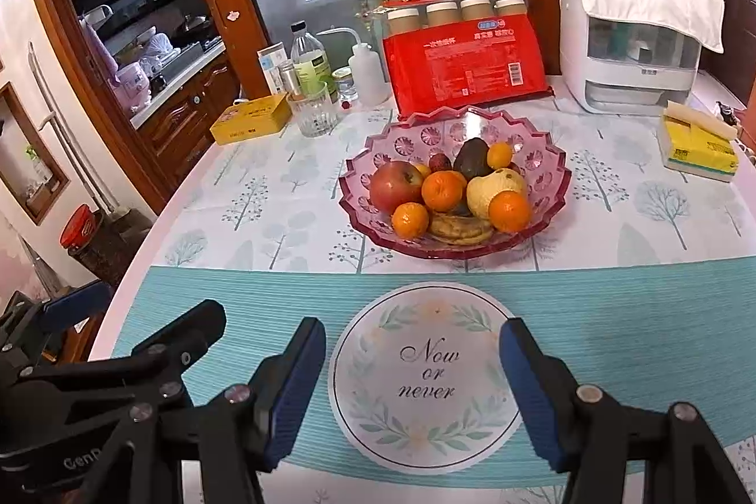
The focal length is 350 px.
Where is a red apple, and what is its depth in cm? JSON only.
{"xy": [396, 182], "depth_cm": 39.6}
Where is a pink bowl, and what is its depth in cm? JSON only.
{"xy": [412, 141], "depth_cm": 49.9}
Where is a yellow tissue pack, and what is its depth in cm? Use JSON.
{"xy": [690, 148], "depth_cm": 39.6}
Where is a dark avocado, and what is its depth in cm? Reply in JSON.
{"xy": [469, 161], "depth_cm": 43.4}
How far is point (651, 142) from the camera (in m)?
0.483
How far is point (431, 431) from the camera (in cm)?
28.3
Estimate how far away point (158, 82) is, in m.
1.203
